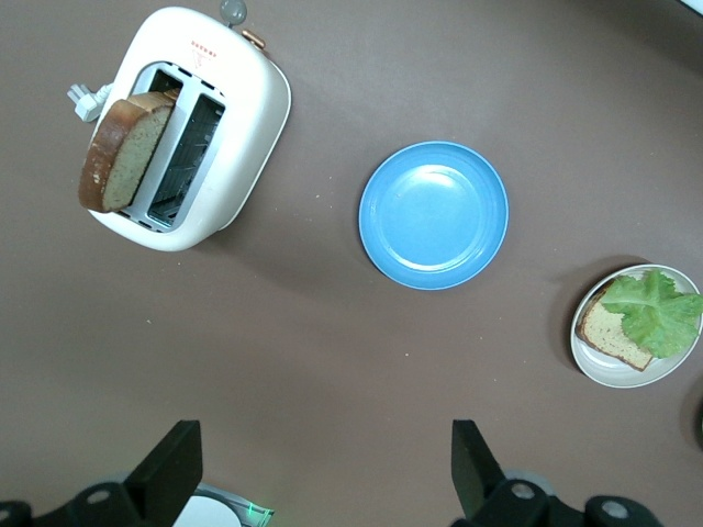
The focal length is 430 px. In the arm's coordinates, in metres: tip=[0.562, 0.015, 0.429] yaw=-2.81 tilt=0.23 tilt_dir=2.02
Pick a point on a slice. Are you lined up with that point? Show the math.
Slice: pixel (133, 125)
Going straight down, the gripper lands at: (338, 216)
Error right in the image ≈ -0.153 m
Error up in the image ≈ 0.118 m
Image right, in the arm's axes = (cos(yaw), sin(yaw)) = (cos(-2.81), sin(-2.81)) = (-0.946, -0.326)
Image up, in the arm's axes = (-sin(yaw), cos(yaw)) = (0.326, -0.946)
Move = error right × image right + error up × image up = -0.153 × (-0.946, -0.326) + 0.118 × (0.326, -0.946) = (0.183, -0.062) m
Target = tip + move = (0.562, 0.015) + (0.183, -0.062) = (0.745, -0.047) m
Distance to move = √(0.183² + (-0.062)²) = 0.193 m
Lined up (within 0.02 m)? 0.193 ≥ 0.02, so no
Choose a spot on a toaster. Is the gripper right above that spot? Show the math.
Toaster: pixel (227, 120)
Going straight down, the gripper lands at: (338, 216)
Error right in the image ≈ -0.097 m
Error up in the image ≈ 0.122 m
Image right, in the arm's axes = (cos(yaw), sin(yaw)) = (cos(-2.81), sin(-2.81)) = (-0.946, -0.326)
Image up, in the arm's axes = (-sin(yaw), cos(yaw)) = (0.326, -0.946)
Move = error right × image right + error up × image up = -0.097 × (-0.946, -0.326) + 0.122 × (0.326, -0.946) = (0.132, -0.084) m
Target = tip + move = (0.562, 0.015) + (0.132, -0.084) = (0.694, -0.069) m
Distance to move = √(0.132² + (-0.084)²) = 0.156 m
Lined up (within 0.02 m)? 0.156 ≥ 0.02, so no
